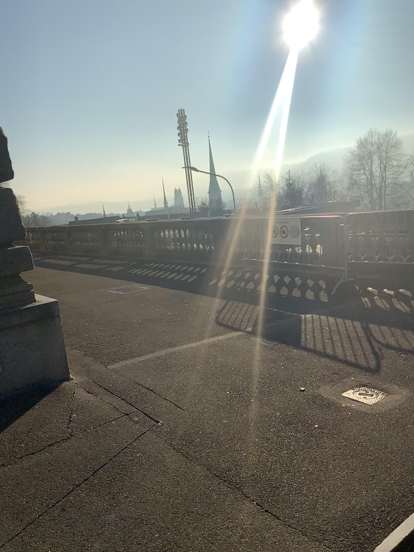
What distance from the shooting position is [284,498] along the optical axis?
226 centimetres

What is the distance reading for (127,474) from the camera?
2.55 metres

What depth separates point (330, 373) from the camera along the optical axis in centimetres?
377

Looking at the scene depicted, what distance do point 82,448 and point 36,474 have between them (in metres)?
0.32

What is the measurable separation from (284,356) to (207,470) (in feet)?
6.44

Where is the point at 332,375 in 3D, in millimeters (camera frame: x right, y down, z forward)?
(1027, 857, 3713)

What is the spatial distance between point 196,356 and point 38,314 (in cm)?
150

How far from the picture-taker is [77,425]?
10.4 ft

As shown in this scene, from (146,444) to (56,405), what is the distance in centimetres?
98

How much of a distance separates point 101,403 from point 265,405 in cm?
124

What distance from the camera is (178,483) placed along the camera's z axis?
244 centimetres

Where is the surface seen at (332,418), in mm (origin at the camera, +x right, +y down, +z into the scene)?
(832, 979, 3008)

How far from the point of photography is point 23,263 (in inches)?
153

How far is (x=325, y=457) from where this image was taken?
8.45 ft

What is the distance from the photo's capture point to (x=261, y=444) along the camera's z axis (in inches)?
109

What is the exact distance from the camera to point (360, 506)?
84.6 inches

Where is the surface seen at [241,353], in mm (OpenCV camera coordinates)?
(343, 809, 4406)
